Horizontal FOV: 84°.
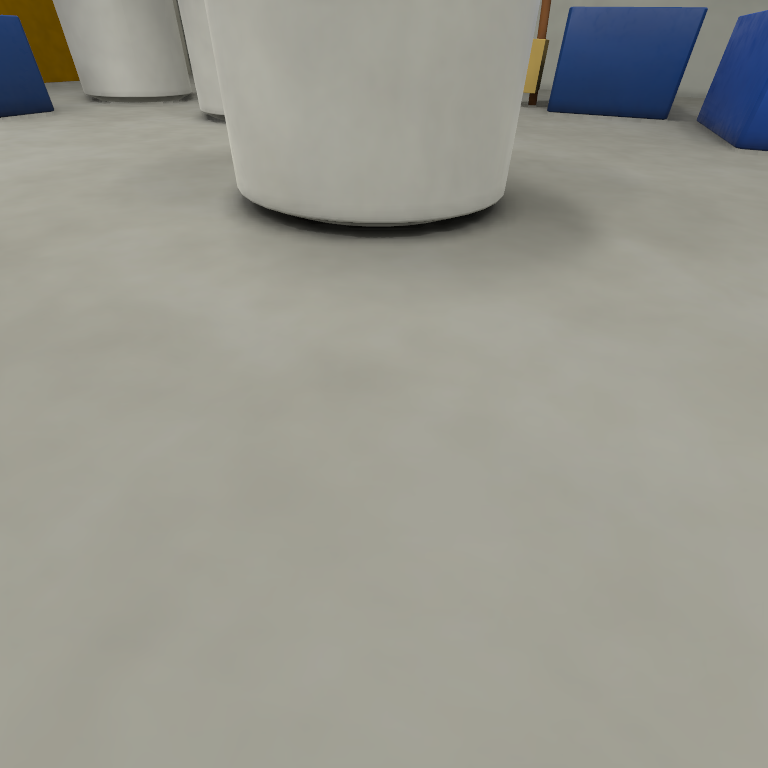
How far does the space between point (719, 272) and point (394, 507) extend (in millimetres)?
514

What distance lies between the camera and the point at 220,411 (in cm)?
29.7

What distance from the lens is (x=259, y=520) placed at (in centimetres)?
23.1

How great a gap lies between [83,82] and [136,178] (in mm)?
1334

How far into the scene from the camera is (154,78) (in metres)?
1.613

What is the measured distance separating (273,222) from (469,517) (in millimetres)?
521

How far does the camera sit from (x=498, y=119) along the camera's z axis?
1.782ft

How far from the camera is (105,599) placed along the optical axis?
19.7 cm

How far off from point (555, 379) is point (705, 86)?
10.291 ft

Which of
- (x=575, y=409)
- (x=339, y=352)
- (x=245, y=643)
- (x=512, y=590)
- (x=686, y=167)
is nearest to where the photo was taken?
(x=245, y=643)

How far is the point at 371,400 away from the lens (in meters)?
0.310

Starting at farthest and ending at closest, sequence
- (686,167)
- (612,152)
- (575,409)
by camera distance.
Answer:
(612,152)
(686,167)
(575,409)

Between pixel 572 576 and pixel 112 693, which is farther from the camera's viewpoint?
pixel 572 576

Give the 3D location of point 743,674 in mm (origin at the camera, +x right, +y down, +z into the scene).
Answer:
(150, 121, 179)

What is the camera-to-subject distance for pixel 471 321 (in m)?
0.402

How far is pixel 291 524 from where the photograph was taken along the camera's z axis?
0.752ft

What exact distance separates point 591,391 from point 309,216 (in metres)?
0.415

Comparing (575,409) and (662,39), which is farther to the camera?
(662,39)

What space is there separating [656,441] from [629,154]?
3.544 feet

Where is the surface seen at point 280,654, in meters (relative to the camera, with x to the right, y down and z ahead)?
(-0.044, 0.114, 0.181)

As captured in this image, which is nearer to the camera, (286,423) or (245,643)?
(245,643)

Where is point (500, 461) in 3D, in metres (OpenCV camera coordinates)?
(0.073, 0.048, 0.268)

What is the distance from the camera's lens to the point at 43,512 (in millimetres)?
231
